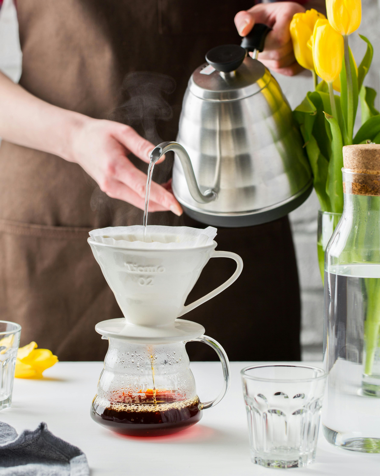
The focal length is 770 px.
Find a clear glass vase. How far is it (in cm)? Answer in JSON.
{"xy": [325, 234], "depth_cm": 86.5}
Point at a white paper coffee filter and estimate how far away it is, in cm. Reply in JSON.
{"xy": [155, 237], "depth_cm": 73.2}
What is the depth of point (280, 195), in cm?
89.9
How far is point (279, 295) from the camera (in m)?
1.172
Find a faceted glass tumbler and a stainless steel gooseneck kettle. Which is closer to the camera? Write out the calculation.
Faceted glass tumbler: pixel (283, 413), depth ≈ 62.8 cm
Stainless steel gooseneck kettle: pixel (238, 142), depth ≈ 88.0 cm
Compare the depths: 62.8 < 88.0
Closer: faceted glass tumbler
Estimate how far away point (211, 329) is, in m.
1.159
